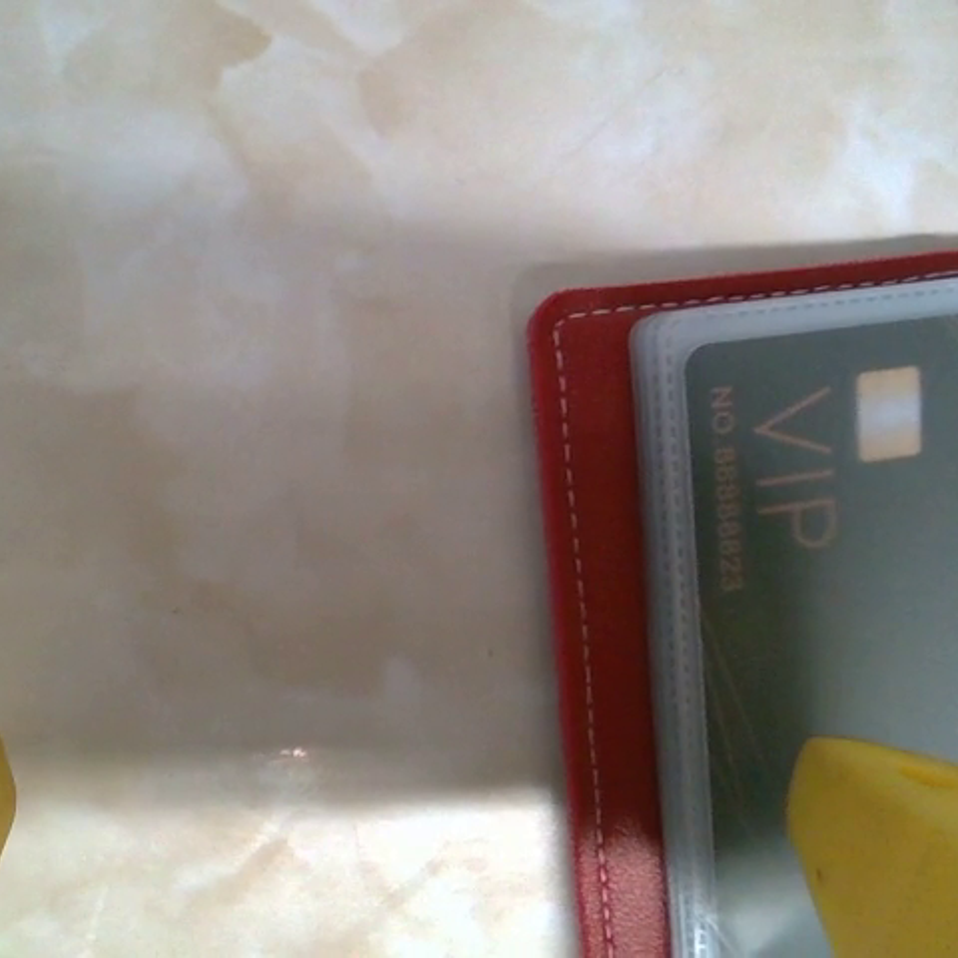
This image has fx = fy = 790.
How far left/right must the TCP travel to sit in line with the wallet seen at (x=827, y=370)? right: 0.05 metres
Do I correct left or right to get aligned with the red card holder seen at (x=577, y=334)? right
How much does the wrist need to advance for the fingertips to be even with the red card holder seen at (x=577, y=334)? 0.03 metres
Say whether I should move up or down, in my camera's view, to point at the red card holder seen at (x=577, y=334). up
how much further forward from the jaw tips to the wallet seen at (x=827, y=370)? 0.02 metres
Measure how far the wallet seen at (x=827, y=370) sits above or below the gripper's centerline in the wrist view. up: 0.04 metres
